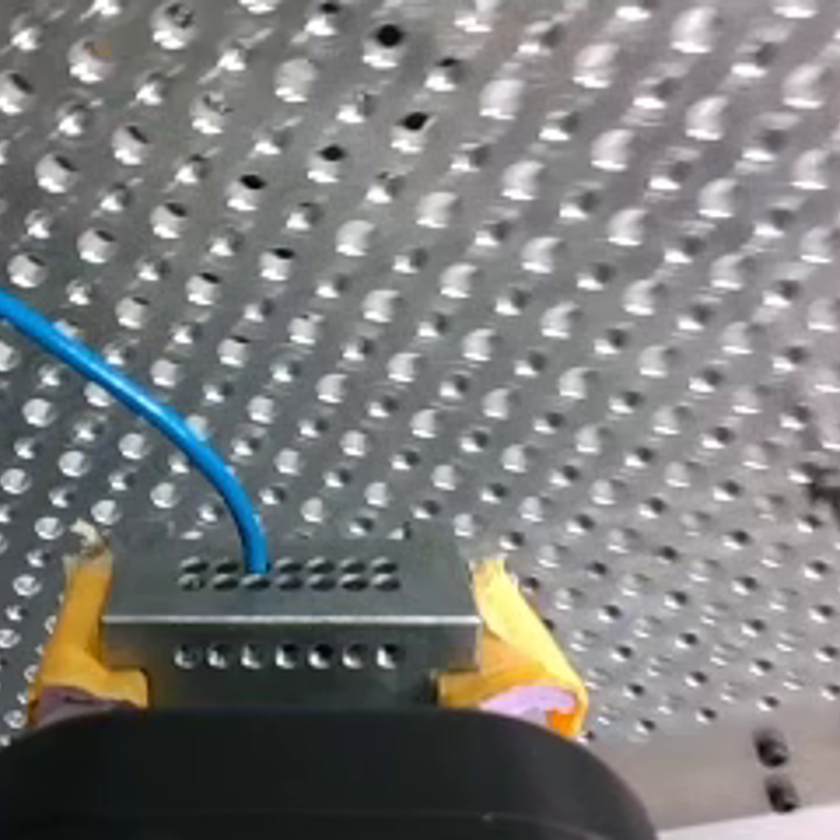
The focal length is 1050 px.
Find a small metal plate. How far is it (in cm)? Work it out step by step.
Position in the image: (334, 631)
Opposite edges: (106, 623), (477, 618)
Size in the image = sqrt((477 - 106)^2 + (623 - 618)^2) = 371 px
Real size ≈ 3.9 cm
Distance from the camera = focal length * real size / size in the image = 1050 * 3.9 / 371 = 11.0 cm
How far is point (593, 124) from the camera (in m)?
0.231
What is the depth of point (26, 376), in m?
0.285
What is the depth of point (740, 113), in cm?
22.7
